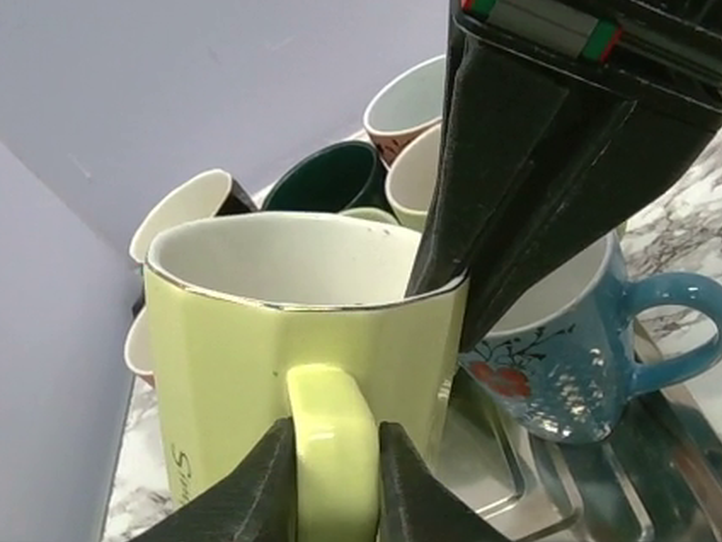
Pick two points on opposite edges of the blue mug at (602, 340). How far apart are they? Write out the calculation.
Physical size ≈ 9.5 cm
Edges: (504, 410), (696, 274)
Size in the image = sqrt((696 - 504)^2 + (410 - 274)^2) = 235 px
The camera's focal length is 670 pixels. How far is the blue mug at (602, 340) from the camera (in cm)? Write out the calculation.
Depth = focal length * physical size / size in the image = 670 * 9.5 / 235 = 27.1 cm
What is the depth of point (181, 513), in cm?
9.3
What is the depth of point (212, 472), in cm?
16.7
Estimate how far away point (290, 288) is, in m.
0.21
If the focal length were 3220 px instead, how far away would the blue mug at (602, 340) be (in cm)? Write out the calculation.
Depth = focal length * physical size / size in the image = 3220 * 9.5 / 235 = 130.2 cm
